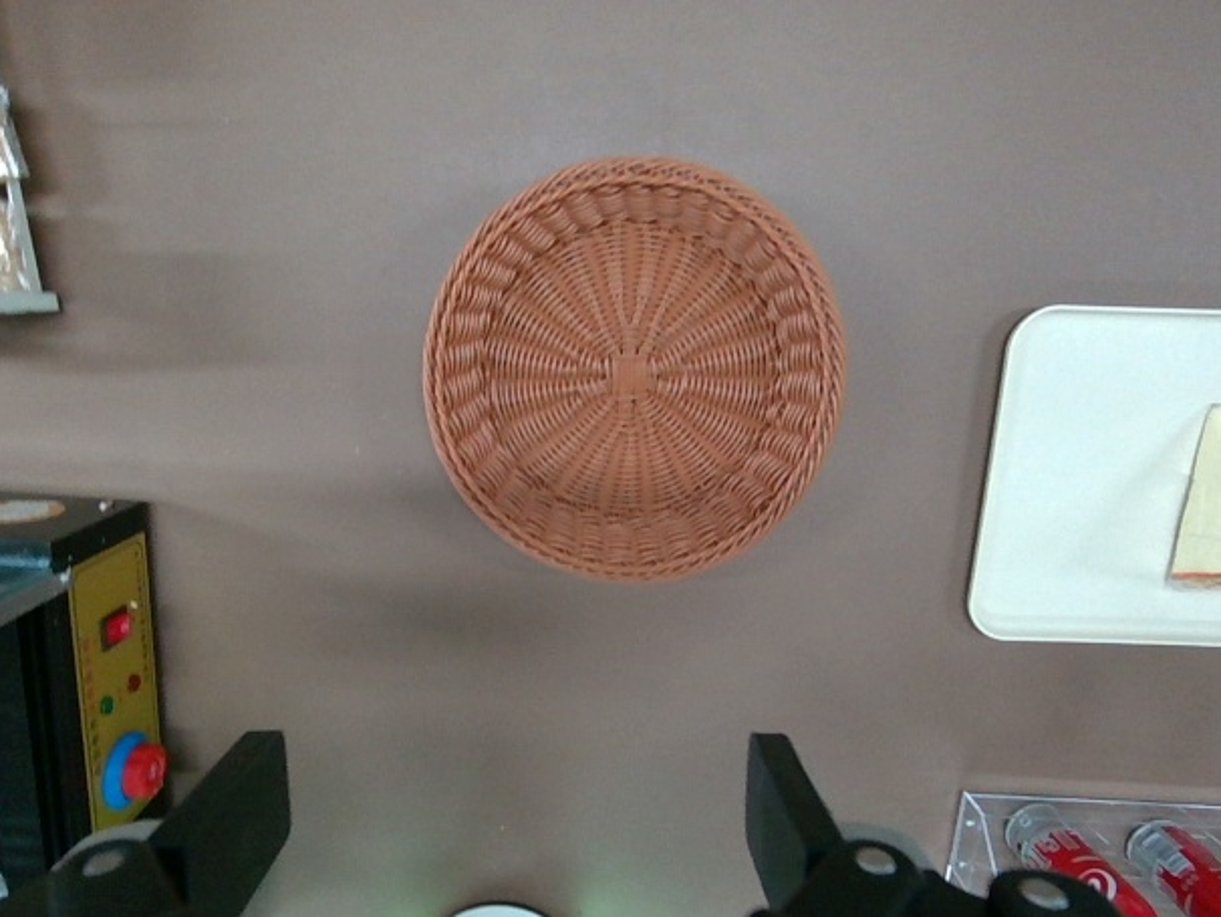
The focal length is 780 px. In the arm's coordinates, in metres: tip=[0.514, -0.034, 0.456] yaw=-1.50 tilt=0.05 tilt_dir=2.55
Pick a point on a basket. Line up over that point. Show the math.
Basket: at (637, 343)
Going straight down, the gripper lands at: (580, 443)
Offset right in the picture ≈ 0.042 m
Offset up in the picture ≈ 0.075 m
Picture right, in the arm's axes = (cos(yaw), sin(yaw)) = (cos(-1.50), sin(-1.50)) = (0.071, -0.997)
Picture up, in the arm's axes = (-sin(yaw), cos(yaw)) = (0.997, 0.071)
Move = offset right × picture right + offset up × picture up = 0.042 × (0.071, -0.997) + 0.075 × (0.997, 0.071) = (0.078, -0.037) m
Target = tip + move = (0.514, -0.034) + (0.078, -0.037) = (0.592, -0.071) m
Distance to move = √(0.078² + (-0.037)²) = 0.086 m
Lined up to begin with (within 0.02 m)? 0.086 ≥ 0.02, so no
